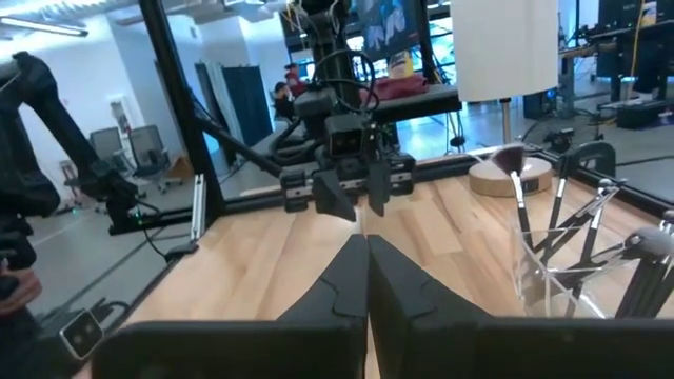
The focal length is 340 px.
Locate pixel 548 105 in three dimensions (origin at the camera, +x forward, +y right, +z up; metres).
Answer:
(4.155, 2.620, 1.042)

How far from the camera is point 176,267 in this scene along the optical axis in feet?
1.920

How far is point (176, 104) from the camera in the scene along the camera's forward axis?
2.335 ft

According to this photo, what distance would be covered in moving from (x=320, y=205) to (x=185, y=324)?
408mm

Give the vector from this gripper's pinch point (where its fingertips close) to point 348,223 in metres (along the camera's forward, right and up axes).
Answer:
(0.511, 0.015, -0.041)

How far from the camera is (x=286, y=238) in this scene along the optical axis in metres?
0.608

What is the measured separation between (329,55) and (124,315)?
482 mm

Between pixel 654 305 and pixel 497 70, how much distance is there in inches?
15.99

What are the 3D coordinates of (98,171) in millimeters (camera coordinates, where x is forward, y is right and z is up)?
(788, -547, 46)

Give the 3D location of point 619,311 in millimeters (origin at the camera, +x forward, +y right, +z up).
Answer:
(244, 206, -87)

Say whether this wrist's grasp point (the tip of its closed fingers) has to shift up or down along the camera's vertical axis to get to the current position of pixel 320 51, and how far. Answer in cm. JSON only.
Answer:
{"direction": "up", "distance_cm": 24.7}

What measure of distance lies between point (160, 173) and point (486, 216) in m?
4.570

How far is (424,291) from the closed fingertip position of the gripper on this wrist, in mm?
41

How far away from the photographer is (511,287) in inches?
14.63

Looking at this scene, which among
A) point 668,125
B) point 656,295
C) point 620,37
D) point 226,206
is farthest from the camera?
point 620,37

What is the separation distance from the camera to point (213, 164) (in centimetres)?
76.9

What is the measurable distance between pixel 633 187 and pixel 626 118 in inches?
156.20

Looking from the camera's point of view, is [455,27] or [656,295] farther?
[455,27]

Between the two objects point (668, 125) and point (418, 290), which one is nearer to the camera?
point (418, 290)

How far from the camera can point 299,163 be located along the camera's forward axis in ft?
3.550

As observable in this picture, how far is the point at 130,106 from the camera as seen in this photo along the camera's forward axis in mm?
4734

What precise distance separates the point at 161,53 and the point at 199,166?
9.44 inches

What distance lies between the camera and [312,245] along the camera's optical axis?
56.1cm

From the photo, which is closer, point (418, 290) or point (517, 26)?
point (418, 290)

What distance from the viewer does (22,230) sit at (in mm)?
556

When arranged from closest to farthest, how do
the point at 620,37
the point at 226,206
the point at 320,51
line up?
1. the point at 320,51
2. the point at 226,206
3. the point at 620,37

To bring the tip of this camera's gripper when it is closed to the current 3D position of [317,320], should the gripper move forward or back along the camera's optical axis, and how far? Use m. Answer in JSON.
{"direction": "back", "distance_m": 0.051}
